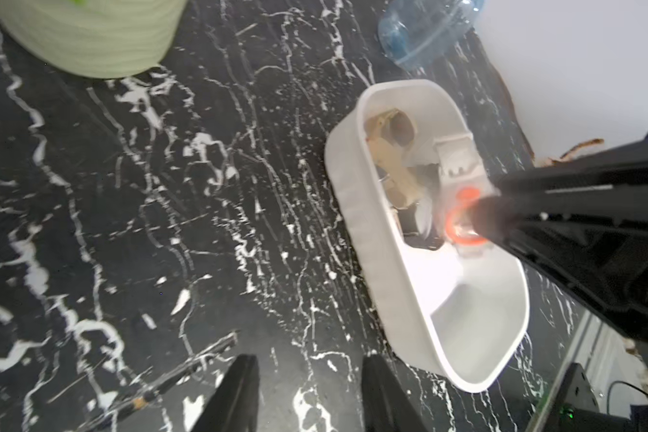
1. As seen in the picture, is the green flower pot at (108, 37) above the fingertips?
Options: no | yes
yes
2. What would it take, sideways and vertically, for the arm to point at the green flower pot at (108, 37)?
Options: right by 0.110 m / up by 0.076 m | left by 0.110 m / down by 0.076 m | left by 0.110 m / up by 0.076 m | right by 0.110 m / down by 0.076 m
left by 0.110 m / up by 0.076 m
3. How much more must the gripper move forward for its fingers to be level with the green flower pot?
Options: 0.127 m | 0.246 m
0.127 m
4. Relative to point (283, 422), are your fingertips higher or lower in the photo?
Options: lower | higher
higher
